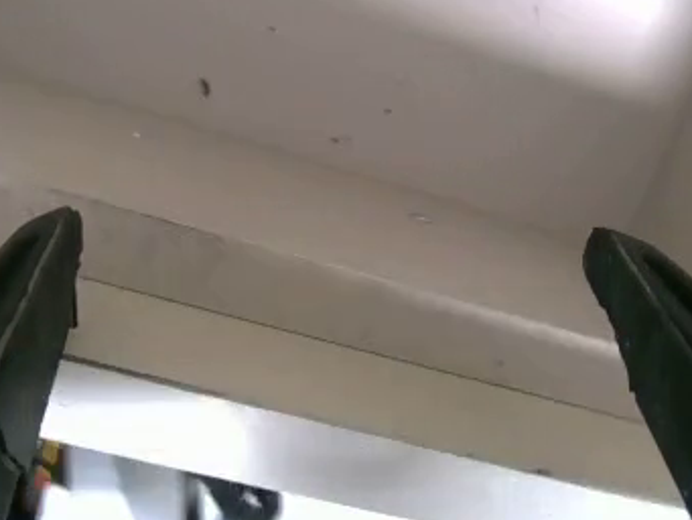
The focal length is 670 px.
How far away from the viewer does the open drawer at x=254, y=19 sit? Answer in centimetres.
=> About 26.7 cm from the camera.
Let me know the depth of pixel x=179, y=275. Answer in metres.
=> It's 0.162 m away.
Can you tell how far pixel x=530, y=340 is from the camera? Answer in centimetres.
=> It's roughly 17.6 cm from the lens.
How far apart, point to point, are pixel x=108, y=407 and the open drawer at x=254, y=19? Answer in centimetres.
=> roughly 18.3 cm
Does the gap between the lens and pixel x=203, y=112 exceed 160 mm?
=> yes
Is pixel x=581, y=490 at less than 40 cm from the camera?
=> yes
